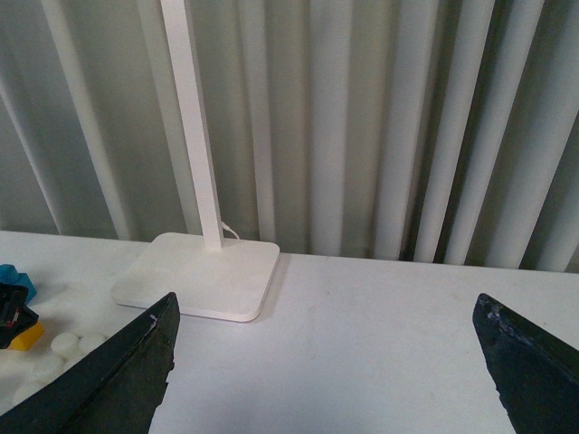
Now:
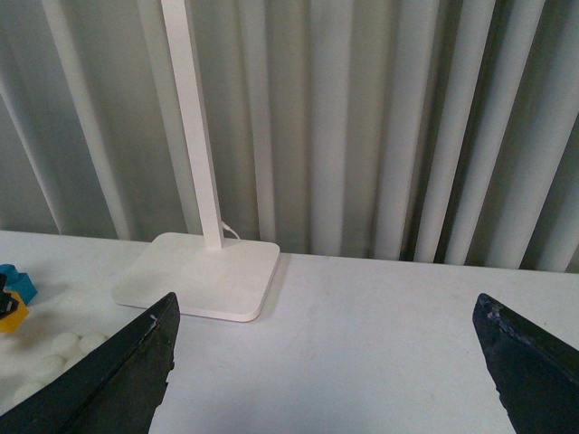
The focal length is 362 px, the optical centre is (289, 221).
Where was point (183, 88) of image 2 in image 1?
[182, 88]
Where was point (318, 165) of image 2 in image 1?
[318, 166]
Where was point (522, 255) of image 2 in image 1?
[522, 255]
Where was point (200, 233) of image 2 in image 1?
[200, 234]
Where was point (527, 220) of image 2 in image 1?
[527, 220]
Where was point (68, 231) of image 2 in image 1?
[67, 231]
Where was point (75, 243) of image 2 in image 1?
[75, 244]
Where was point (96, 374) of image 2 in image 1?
on the gripper
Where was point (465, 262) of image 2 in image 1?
[465, 262]
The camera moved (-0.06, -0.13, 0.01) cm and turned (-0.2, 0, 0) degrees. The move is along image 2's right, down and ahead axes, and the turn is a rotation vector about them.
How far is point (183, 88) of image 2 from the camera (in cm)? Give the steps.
Match in image 1: (182, 88)
Lens distortion: small
With the camera's turn undone = (182, 88) rotated by (0.2, 0, 0) degrees = (182, 87)
Shift in x = 182 - 183 = -1 px, too small to triangulate
Depth ≈ 43.8 cm
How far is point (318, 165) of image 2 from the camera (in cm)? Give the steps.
Match in image 1: (318, 166)
Lens distortion: small
With the camera's turn undone = (318, 166) rotated by (0.2, 0, 0) degrees = (318, 165)
Shift in x = 318 - 318 = 0 px, too small to triangulate
Depth ≈ 55.0 cm
